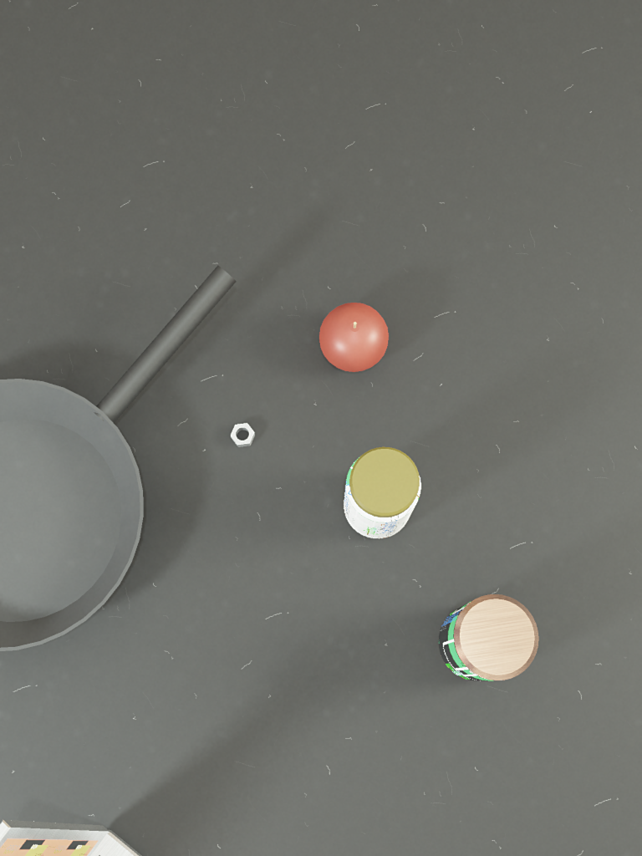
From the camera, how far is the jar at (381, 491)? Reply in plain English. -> 84.8 centimeters.
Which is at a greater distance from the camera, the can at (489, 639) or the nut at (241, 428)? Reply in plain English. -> The nut is further away.
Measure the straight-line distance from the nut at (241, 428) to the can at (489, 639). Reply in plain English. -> I'd say 30.5 centimeters.
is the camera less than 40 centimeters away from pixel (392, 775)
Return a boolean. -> False
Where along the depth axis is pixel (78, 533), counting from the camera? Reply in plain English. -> It's roughly 96.2 centimeters from the lens.
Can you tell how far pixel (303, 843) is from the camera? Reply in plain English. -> Approximately 90.4 centimeters.
